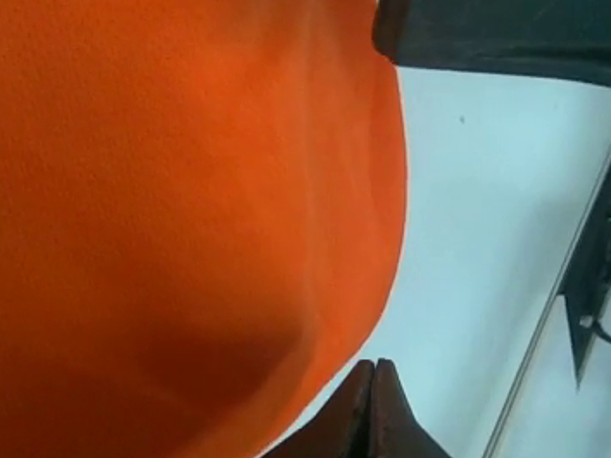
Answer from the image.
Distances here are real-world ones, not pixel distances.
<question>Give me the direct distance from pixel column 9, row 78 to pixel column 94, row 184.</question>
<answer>about 0.9 in</answer>
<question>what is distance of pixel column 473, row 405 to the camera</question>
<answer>about 14.9 in</answer>
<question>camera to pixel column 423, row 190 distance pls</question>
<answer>about 12.0 in</answer>
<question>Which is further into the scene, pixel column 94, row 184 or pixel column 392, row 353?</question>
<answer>pixel column 392, row 353</answer>
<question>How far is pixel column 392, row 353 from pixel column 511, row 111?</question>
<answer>about 6.5 in</answer>
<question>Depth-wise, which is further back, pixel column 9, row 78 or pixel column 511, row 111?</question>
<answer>pixel column 511, row 111</answer>
